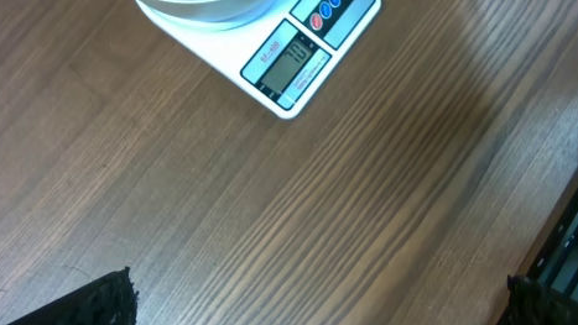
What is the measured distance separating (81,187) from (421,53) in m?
0.334

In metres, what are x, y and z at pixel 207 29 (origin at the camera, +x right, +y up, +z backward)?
(-0.069, 0.114, -0.349)

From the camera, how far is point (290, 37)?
359 mm

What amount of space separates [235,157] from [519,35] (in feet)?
1.007

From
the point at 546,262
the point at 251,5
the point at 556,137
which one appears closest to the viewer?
the point at 251,5

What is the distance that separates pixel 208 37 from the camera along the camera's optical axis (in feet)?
1.169

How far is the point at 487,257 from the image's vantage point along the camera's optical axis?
0.355m

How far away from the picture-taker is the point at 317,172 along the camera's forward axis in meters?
0.366

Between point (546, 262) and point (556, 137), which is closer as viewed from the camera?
point (546, 262)

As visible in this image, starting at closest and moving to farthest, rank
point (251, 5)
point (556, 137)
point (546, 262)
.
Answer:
point (251, 5), point (546, 262), point (556, 137)

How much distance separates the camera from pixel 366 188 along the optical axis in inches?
14.33

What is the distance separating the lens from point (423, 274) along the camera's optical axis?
35.4cm

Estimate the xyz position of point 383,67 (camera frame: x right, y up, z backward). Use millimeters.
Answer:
(91, 92, -378)

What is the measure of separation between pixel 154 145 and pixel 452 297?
30.1 cm

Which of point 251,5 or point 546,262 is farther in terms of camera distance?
point 546,262

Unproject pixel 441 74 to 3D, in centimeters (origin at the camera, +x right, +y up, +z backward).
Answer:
(14.9, 8.6, -37.6)

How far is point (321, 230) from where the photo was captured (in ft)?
1.181

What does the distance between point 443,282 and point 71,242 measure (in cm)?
32.6

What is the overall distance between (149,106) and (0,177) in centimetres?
13.6

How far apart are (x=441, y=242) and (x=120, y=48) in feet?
1.127

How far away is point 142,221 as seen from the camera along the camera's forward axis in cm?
36.2

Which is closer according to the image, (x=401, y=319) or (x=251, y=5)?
(x=251, y=5)

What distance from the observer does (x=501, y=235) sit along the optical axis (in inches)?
14.08
